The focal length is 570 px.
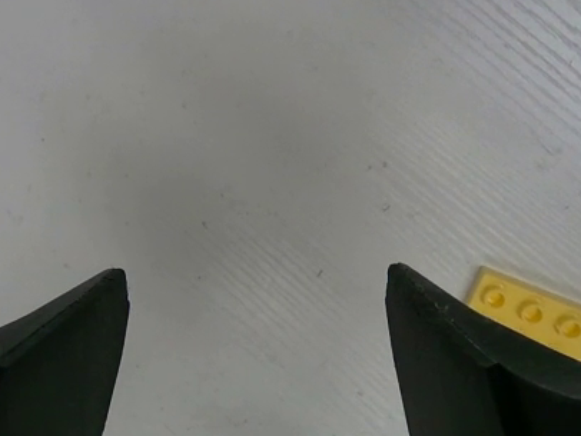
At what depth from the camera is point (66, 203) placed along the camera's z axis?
284 millimetres

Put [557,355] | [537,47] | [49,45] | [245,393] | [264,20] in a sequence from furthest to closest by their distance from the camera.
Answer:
[245,393] > [49,45] > [264,20] > [537,47] > [557,355]

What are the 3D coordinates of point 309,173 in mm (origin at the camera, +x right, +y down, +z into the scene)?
(8, -20, 251)

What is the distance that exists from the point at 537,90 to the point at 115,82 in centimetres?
18.3

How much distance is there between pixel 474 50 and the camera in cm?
22.3

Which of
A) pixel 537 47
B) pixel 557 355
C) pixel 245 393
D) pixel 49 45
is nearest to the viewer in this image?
pixel 557 355

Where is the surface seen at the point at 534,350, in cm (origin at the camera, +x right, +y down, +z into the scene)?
(3.9, 2.1, 9.0)

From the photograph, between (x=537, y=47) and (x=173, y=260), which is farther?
(x=173, y=260)

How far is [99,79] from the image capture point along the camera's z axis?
26.2 centimetres

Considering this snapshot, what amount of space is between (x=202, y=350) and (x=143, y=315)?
0.116ft

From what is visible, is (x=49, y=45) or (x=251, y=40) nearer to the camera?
(x=251, y=40)

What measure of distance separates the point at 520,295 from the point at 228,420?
15.8 cm

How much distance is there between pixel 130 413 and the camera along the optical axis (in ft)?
1.014

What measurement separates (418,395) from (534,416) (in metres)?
0.055

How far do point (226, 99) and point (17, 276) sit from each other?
0.156 meters

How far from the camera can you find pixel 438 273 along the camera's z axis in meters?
0.249

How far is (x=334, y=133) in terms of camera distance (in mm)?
244

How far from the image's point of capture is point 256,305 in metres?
0.274

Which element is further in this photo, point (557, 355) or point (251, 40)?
point (251, 40)

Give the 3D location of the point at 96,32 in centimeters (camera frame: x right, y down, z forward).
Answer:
(-9.0, -8.6, 25.7)

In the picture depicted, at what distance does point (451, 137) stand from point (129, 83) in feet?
0.480

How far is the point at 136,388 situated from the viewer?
0.304m

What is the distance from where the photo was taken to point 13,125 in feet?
0.917
